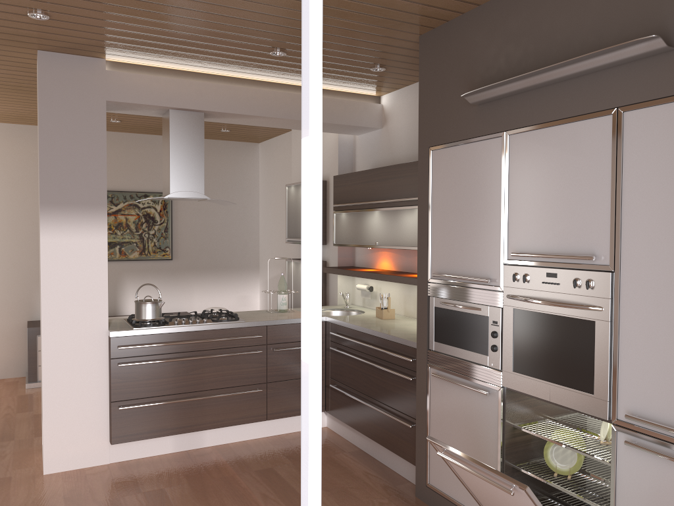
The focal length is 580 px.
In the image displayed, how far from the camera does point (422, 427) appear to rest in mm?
3399

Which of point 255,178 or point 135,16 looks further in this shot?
point 255,178

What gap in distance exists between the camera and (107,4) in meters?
2.92

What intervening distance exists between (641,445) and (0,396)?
5.50 metres

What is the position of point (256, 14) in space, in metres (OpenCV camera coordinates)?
(-0.42, -1.25, 3.05)

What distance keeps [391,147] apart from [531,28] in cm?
217

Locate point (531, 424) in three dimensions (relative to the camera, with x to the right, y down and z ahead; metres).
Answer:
(0.97, 0.86, 2.91)

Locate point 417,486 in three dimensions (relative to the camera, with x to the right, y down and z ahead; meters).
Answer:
(0.48, 1.38, 3.45)

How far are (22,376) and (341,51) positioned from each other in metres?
5.02

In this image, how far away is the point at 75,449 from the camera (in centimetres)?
384

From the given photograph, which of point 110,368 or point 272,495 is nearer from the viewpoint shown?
point 272,495

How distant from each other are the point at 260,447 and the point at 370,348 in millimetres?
1123

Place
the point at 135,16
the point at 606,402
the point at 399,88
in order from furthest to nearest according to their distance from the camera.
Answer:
the point at 399,88 > the point at 135,16 > the point at 606,402

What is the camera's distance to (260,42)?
3500 millimetres

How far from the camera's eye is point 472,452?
119 inches

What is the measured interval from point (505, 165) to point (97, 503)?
2.93 m

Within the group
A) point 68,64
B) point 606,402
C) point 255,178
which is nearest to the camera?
point 606,402

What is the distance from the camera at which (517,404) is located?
9.39 feet

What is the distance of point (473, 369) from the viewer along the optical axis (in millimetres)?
3009

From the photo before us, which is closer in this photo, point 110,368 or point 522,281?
point 522,281

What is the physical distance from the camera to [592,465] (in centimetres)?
287

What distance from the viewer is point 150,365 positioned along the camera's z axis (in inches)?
156

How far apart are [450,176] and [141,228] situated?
15.3 ft
